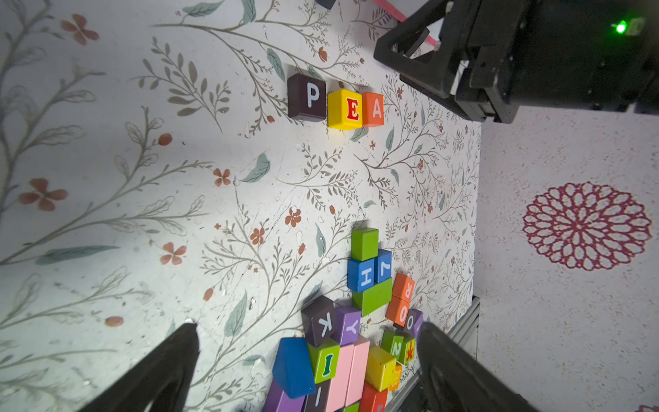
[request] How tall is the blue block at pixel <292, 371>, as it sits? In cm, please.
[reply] It stands 2.5 cm high.
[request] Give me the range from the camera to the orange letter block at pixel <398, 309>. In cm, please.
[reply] I'd say 30.8 cm.
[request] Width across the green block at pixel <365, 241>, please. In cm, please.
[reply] 3.1 cm, roughly.
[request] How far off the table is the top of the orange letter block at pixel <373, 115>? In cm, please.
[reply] It reaches 2.7 cm.
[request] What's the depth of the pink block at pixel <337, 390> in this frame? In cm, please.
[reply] Maybe 23.3 cm.
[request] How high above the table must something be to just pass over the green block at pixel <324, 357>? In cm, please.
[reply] It reaches 1.9 cm.
